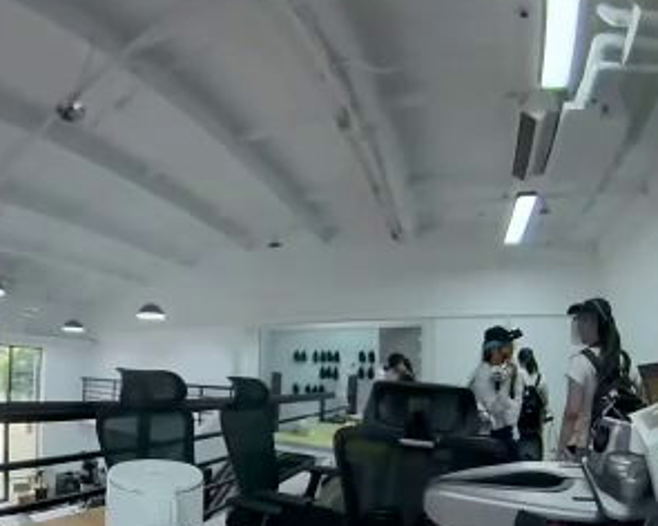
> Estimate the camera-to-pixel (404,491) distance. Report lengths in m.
0.95 m.
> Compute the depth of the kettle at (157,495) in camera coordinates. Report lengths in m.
0.28 m.
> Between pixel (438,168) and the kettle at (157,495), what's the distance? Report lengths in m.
4.42 m.
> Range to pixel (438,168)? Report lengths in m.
4.23 m.
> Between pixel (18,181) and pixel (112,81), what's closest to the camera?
Pixel (112,81).
